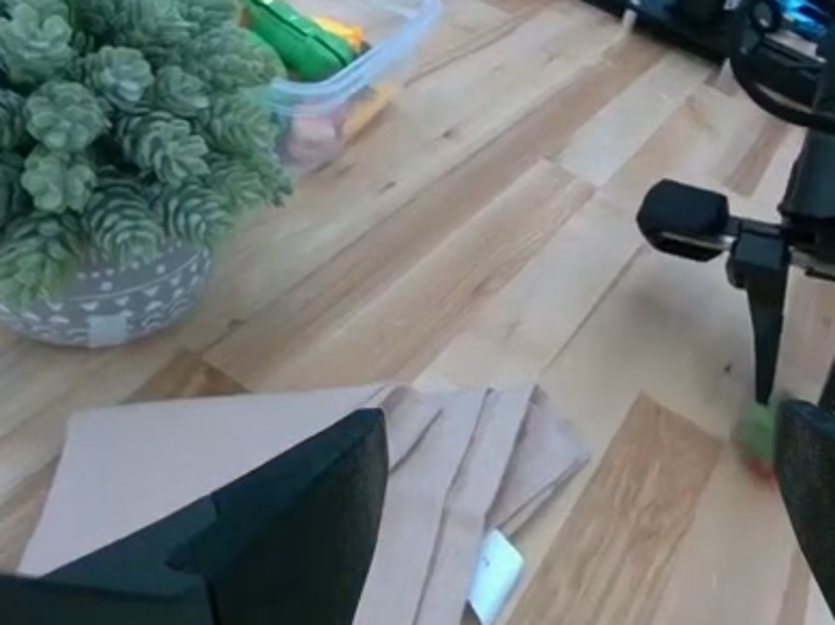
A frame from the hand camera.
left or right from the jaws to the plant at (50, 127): left
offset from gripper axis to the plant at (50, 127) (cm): 14.2 to the left, 3.8 up
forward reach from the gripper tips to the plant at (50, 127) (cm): 10.5
